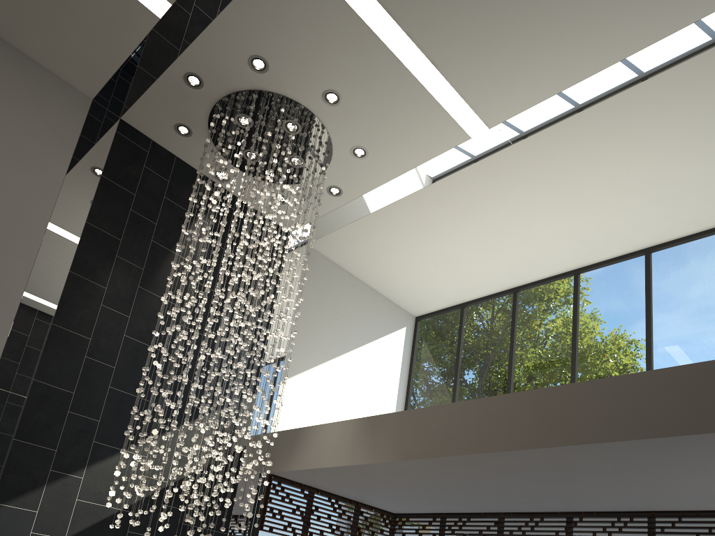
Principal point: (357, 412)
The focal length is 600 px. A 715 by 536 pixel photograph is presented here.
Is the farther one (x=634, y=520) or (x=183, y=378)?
(x=634, y=520)

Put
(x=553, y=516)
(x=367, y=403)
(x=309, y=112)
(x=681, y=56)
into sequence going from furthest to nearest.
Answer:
(x=367, y=403) > (x=553, y=516) > (x=309, y=112) > (x=681, y=56)

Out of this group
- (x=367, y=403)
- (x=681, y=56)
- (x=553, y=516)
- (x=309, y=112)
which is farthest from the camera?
(x=367, y=403)

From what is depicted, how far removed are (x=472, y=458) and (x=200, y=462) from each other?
226 cm

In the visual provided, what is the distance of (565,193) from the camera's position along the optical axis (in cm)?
642

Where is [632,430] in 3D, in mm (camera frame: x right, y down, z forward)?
(1896, 127, 4144)

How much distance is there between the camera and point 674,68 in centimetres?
489

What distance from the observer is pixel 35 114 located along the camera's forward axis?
18.6 ft

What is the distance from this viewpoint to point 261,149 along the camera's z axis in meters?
6.42

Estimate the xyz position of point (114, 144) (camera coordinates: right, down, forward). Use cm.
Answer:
(-251, -276, 621)

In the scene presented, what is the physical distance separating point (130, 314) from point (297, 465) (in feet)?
7.67

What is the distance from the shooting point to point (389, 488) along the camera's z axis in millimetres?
6853

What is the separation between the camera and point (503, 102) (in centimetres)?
543

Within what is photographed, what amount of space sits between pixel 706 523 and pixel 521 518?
1.94m

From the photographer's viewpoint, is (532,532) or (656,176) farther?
(532,532)

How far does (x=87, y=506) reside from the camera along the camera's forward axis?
5569mm

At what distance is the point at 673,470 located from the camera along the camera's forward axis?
4.66m

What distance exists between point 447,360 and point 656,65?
4540 mm

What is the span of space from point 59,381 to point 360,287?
4.45 m

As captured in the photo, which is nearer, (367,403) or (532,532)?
(532,532)

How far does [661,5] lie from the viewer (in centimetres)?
443

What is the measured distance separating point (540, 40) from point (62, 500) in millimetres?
5620

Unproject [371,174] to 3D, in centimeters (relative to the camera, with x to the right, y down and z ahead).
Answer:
(15, -260, 657)
